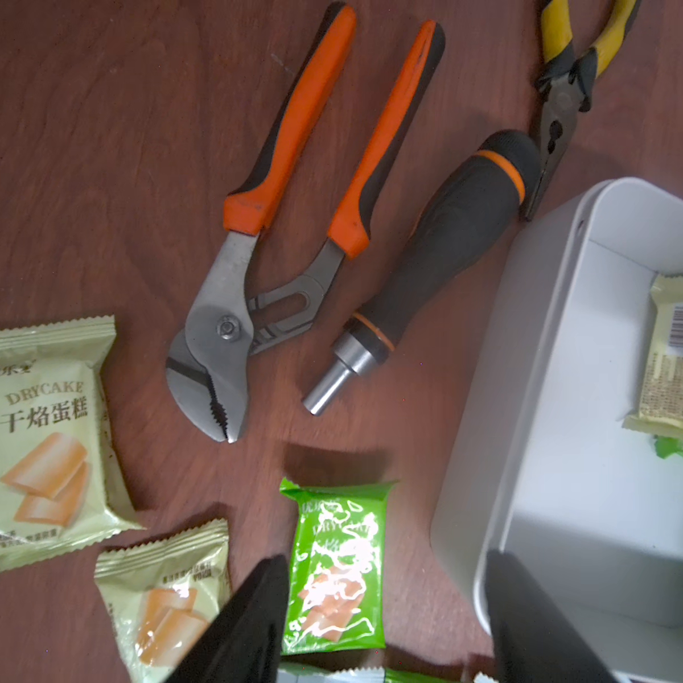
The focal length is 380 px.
Prompt: If you push the storage box @ (563, 492) toward the centre of the photo, on which side of it are you, left or right?
Response: right

Prompt: Would swinging the camera right bring the pale yellow packet @ (58, 503) closer to the middle of the image?
Response: no

Prompt: If the pale yellow packet @ (58, 503) were in the middle of the frame, which direction, right or left, would the camera turn to put the green packet @ (336, 572) there instead?
Response: right

Prompt: To set a sponge in the same half of the image as the part of the storage box @ (563, 492), should the robot put it in the right or left half?
Response: right

